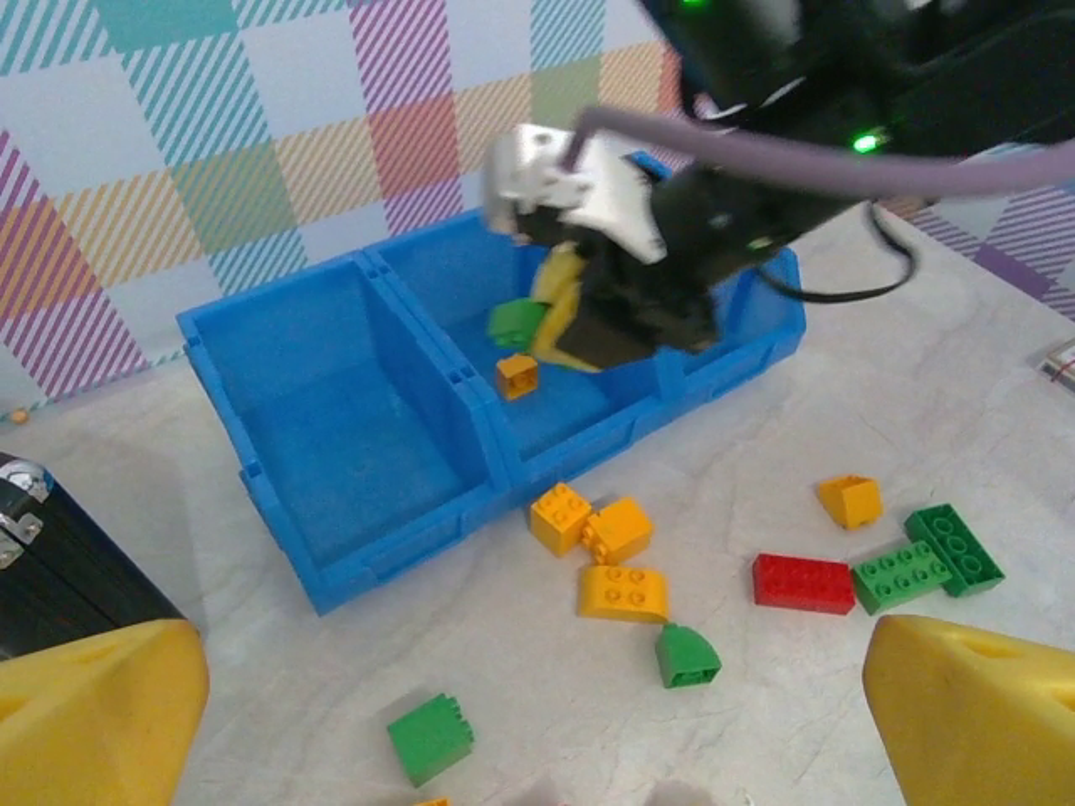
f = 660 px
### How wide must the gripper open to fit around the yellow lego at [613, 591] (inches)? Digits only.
1.4

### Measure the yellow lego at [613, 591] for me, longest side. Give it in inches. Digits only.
2.4

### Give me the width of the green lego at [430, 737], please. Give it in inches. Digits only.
1.6

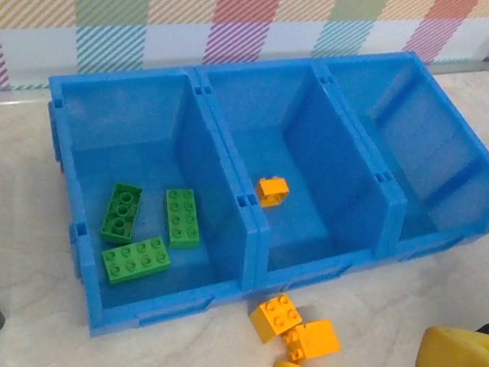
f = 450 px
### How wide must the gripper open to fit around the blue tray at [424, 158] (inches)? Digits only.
9.6

